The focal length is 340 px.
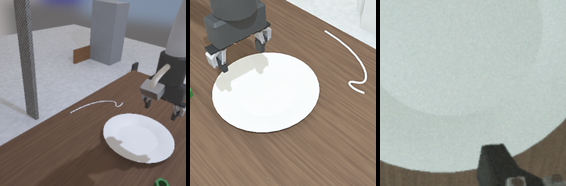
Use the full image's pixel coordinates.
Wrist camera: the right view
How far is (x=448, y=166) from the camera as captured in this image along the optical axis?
287mm

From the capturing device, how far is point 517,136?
0.947 feet

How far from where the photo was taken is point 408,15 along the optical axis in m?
0.228

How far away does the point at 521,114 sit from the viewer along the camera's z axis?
0.927 ft

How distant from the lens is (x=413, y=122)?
0.882ft

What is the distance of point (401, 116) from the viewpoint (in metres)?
0.264

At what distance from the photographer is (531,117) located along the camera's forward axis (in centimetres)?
28.4

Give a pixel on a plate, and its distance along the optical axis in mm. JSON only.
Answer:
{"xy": [448, 18], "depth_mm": 235}
